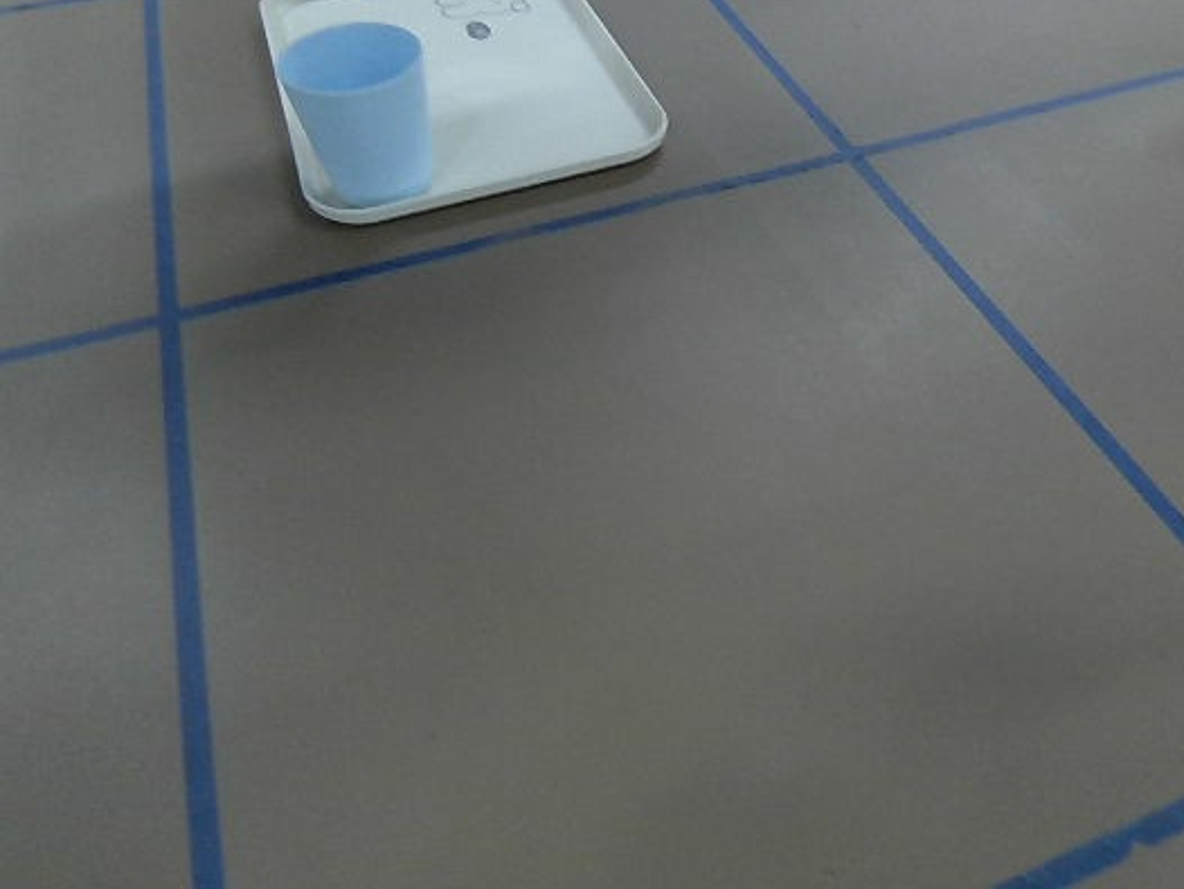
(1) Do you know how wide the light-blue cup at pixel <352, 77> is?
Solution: 6.7 centimetres
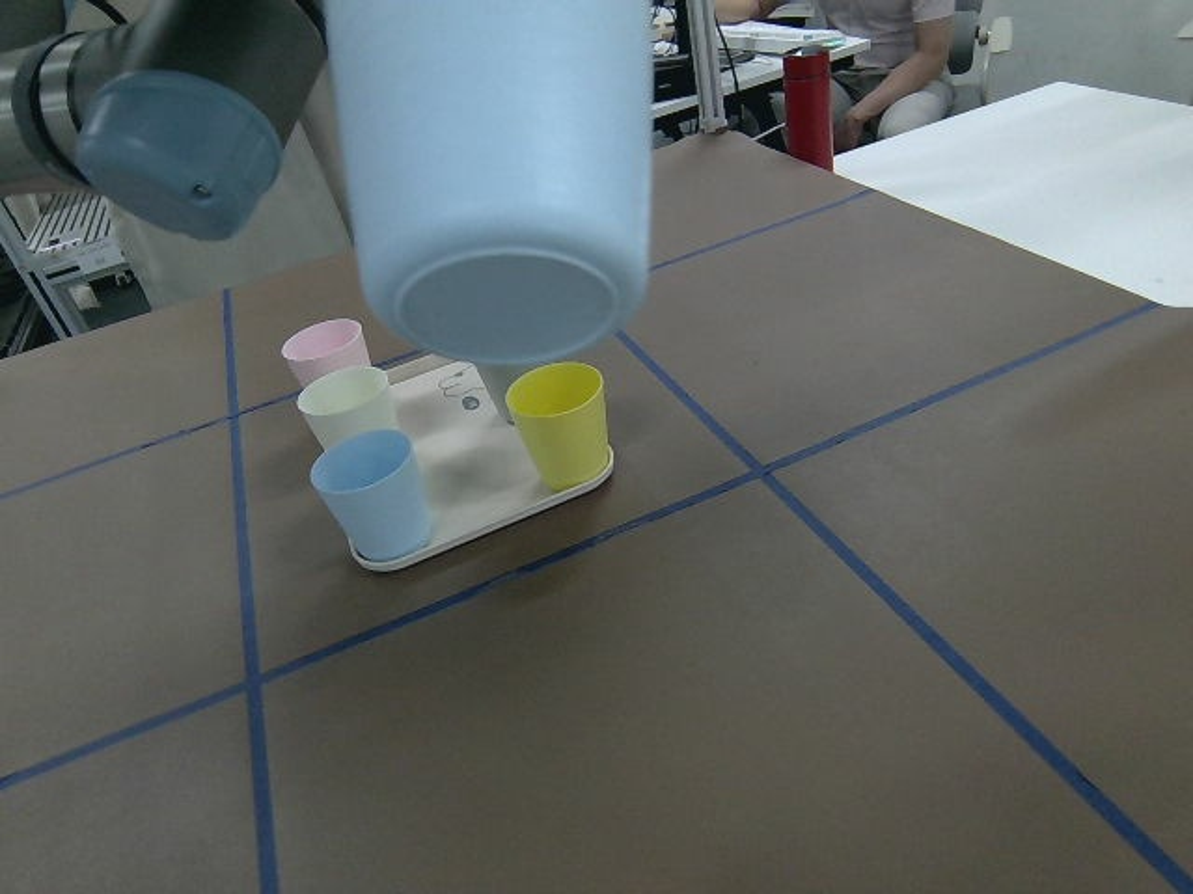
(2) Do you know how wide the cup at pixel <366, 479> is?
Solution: 6.8 centimetres
